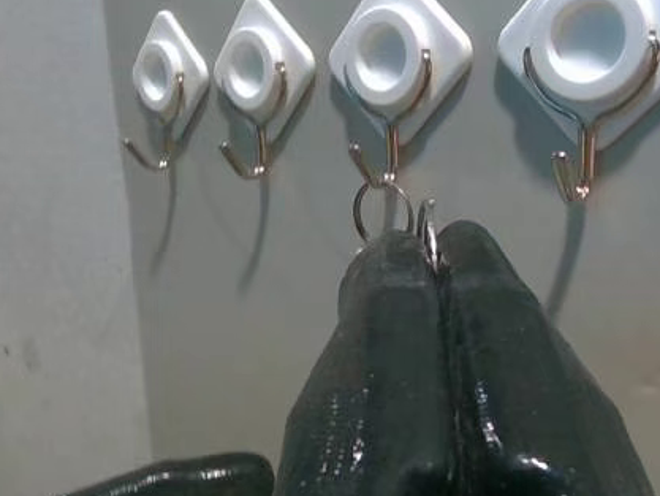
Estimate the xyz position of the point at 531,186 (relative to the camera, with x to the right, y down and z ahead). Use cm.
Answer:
(5.1, -1.6, 15.8)

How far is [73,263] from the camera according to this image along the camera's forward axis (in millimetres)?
347

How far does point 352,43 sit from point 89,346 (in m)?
0.244

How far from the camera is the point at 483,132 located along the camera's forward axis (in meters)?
0.165

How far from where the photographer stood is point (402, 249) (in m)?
0.089

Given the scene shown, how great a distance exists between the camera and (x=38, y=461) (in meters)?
0.442

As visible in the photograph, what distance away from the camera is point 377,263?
0.084 m

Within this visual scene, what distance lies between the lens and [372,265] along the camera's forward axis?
0.084 metres

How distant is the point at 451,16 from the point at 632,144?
0.190 ft

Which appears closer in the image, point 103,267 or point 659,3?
point 659,3

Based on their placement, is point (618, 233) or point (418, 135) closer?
point (618, 233)

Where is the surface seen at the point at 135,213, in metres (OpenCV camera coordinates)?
(-0.084, -0.016, 0.288)

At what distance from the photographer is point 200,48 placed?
0.781 ft

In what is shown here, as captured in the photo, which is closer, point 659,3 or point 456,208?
point 659,3

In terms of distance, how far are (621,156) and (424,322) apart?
0.095 meters

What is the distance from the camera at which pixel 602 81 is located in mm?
129

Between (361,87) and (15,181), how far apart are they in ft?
0.930
